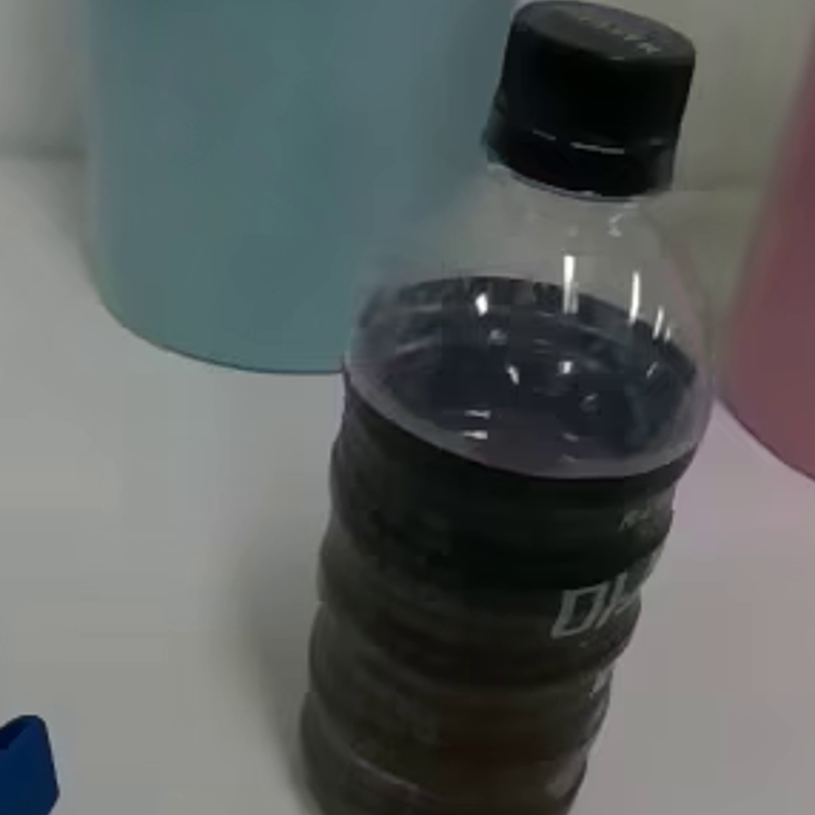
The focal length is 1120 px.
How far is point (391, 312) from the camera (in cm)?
19.4
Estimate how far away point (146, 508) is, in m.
0.336
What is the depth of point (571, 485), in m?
0.185
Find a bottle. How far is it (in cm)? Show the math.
Position in the image: (508, 454)
Endpoints: (346, 381), (672, 494)
Span in pixels = √((672 - 346)² + (494 - 381)²) = 345 px
Real span ≈ 6.2 cm
Depth = focal length · real span / span in pixels = 1120 · 6.2 / 345 = 20.1 cm
